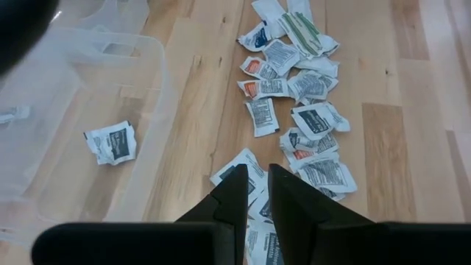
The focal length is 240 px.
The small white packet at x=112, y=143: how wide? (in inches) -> approximately 1.9 in
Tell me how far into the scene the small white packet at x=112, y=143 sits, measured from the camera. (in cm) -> approximately 27.0 cm
